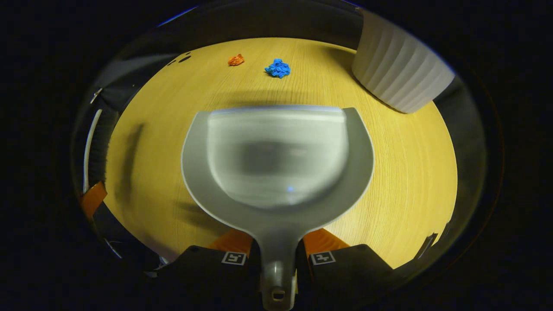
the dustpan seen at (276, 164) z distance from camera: 6.0 inches.
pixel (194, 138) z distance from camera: 5.7 inches.
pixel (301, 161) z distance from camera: 6.0 inches.
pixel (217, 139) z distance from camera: 6.4 inches.
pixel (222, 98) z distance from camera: 7.6 inches.
